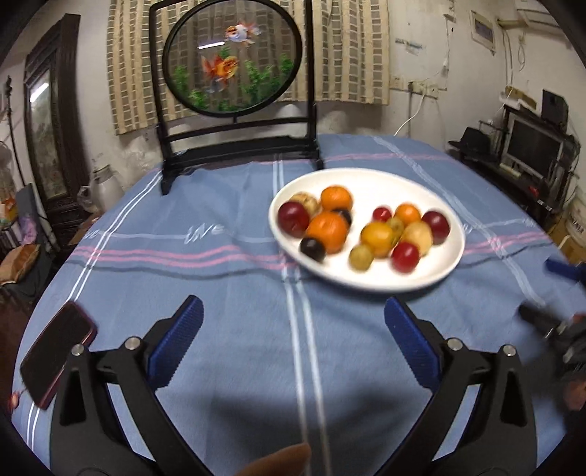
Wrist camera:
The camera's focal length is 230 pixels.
From where the picture was taken, the blue tablecloth at pixel (220, 278) is about 229 millimetres away.
Taking the goldfish screen at pixel (234, 62) as the reference, pixel (350, 115) is farther away by 681 millimetres.
In camera coordinates, the white plate at pixel (366, 183) has a depth of 360 millimetres.
Of pixel (261, 131) and pixel (214, 86), the more distant from the viewpoint is pixel (261, 131).
From the look of it, pixel (159, 222) is 322 millimetres from the camera.
Measured from the camera, pixel (253, 282) is 220 millimetres away.
